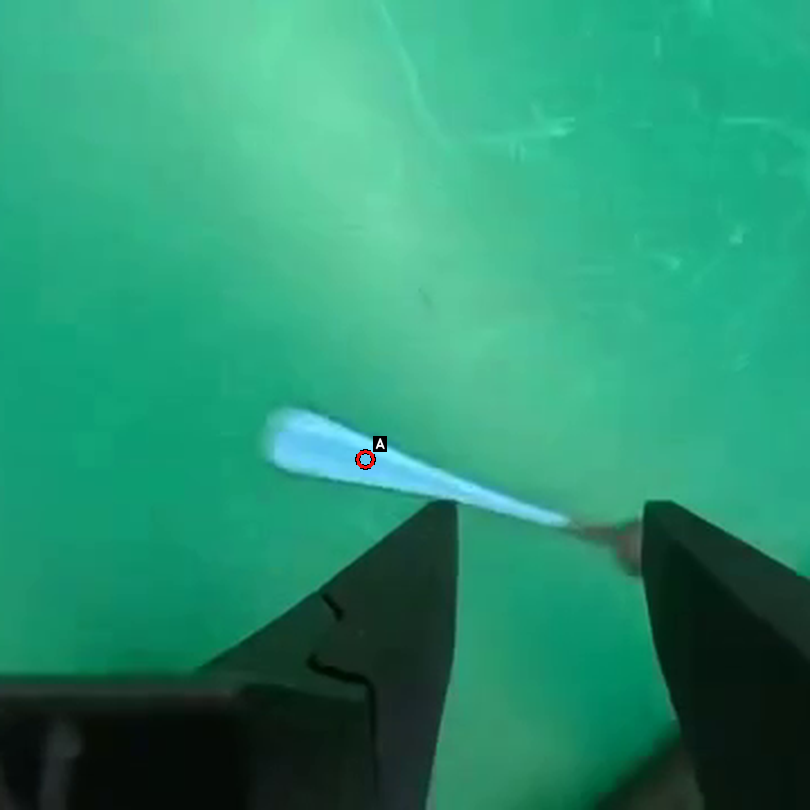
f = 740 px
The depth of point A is 22.2 centimetres.
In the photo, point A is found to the left of the gripper.
